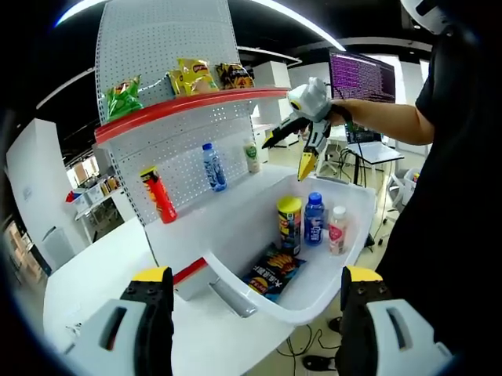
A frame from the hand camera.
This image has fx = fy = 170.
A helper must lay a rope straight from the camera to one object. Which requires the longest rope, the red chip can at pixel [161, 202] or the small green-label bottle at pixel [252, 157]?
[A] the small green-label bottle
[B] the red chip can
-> [A] the small green-label bottle
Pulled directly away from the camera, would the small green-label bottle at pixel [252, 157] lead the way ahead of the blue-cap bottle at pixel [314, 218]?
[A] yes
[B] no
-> [A] yes
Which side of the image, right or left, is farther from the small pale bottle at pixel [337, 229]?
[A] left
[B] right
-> [A] left
